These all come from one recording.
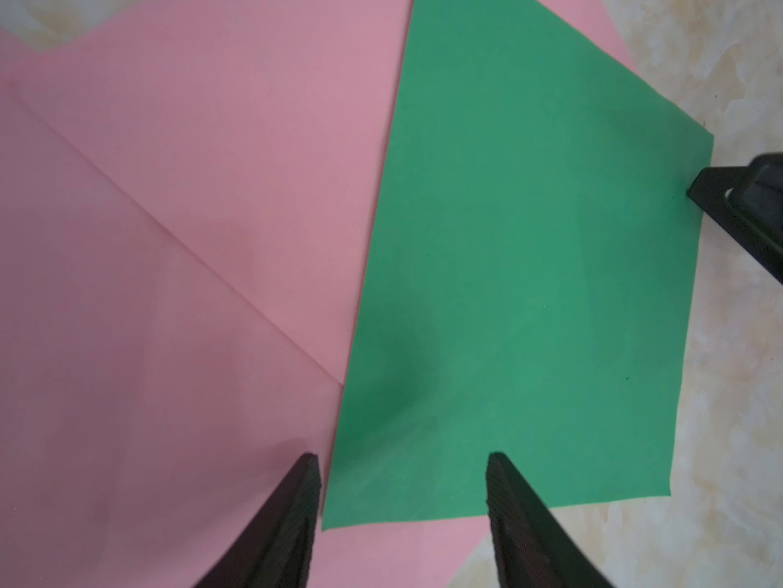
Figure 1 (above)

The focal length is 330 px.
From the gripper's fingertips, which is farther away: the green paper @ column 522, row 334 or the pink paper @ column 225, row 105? The pink paper.
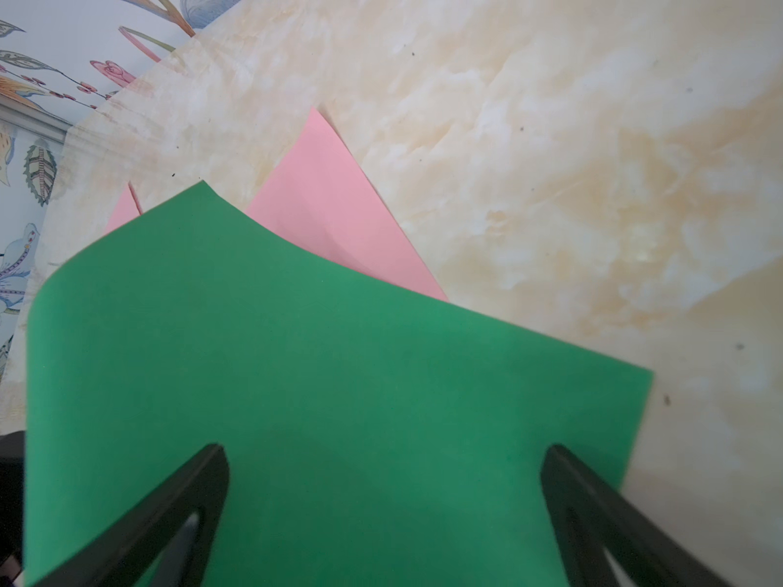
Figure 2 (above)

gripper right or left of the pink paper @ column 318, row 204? Right.
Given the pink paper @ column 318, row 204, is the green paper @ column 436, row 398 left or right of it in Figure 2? Right.
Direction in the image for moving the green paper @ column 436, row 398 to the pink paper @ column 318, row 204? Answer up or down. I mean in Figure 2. Up.
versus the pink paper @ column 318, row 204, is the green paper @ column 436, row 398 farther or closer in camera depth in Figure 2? Closer.
